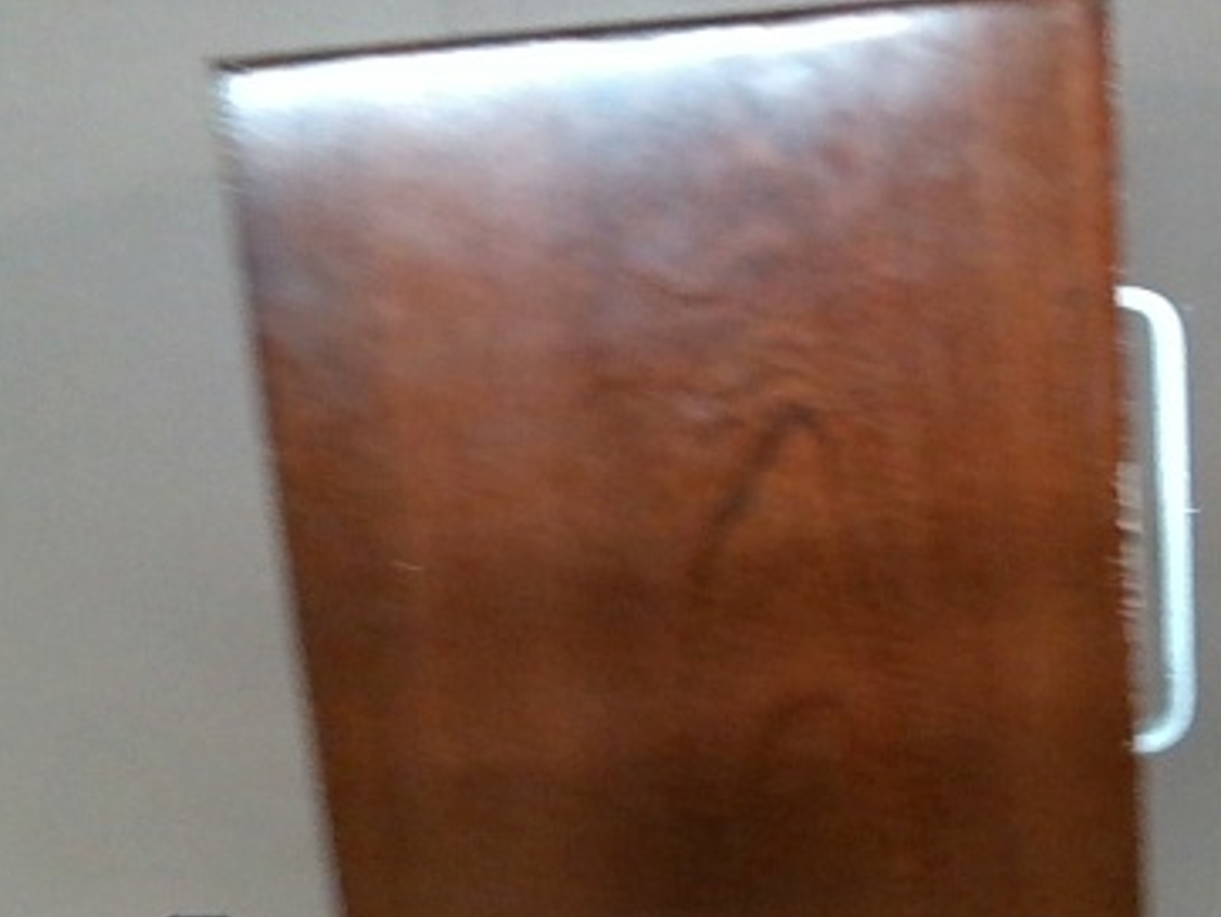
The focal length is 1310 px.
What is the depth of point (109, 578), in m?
0.60
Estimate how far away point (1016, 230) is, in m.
0.38
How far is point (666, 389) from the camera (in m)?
0.39
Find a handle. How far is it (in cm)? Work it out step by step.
Pixel: (1158, 419)
Edge pixels: (1151, 290), (1168, 745)
Apparent size = sqrt((1168 - 1151)^2 + (745 - 290)^2) = 455 px
Physical size ≈ 21.8 cm
Depth = focal length * physical size / apparent size = 1310 * 21.8 / 455 = 62.8 cm
